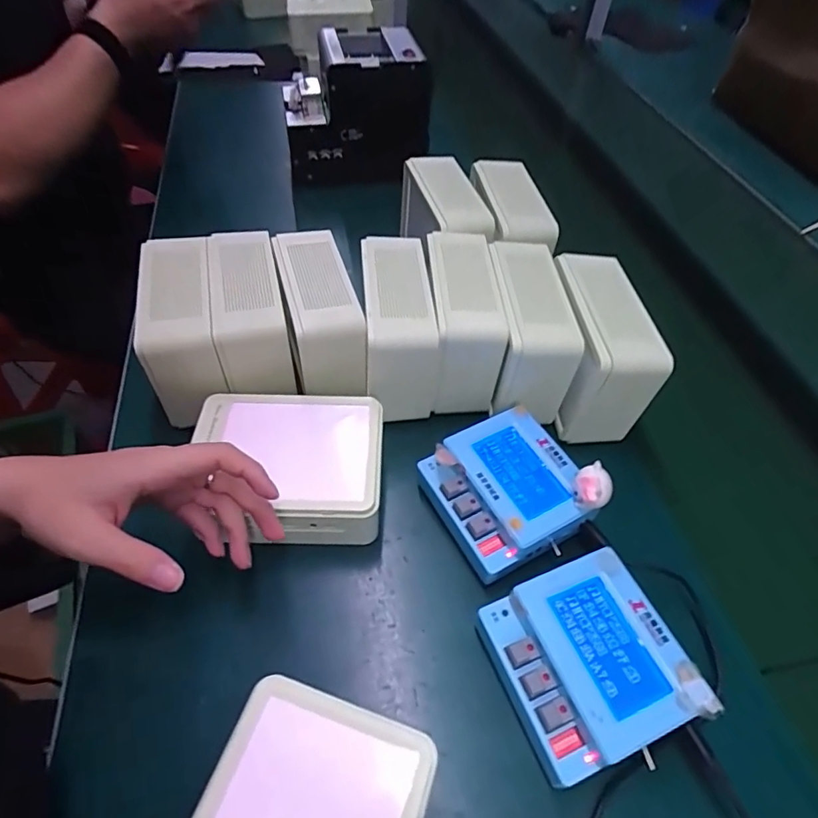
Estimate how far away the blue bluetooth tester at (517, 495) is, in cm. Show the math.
Opposite edges: (474, 424), (555, 549)
True size ≈ 11.3 cm
Size in the image = sqrt((555 - 474)^2 + (549 - 424)^2) = 149 px
Focal length ≈ 510 px
Distance from the camera = focal length * true size / size in the image = 510 * 11.3 / 149 = 38.7 cm
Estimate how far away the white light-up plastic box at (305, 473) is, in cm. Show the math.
Opposite edges: (190, 439), (382, 439)
True size ≈ 14.8 cm
Size in the image = 382 - 190 = 192 px
Distance from the camera = focal length * true size / size in the image = 510 * 14.8 / 192 = 39.3 cm
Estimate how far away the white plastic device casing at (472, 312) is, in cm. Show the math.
Opposite edges: (464, 233), (472, 412)
True size ≈ 16.1 cm
Size in the image = sqrt((472 - 464)^2 + (412 - 233)^2) = 179 px
Distance from the camera = focal length * true size / size in the image = 510 * 16.1 / 179 = 45.9 cm
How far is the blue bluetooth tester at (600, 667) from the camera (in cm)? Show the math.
Opposite edges: (555, 568), (644, 750)
True size ≈ 12.5 cm
Size in the image = sqrt((644 - 555)^2 + (750 - 568)^2) = 203 px
Distance from the camera = focal length * true size / size in the image = 510 * 12.5 / 203 = 31.4 cm
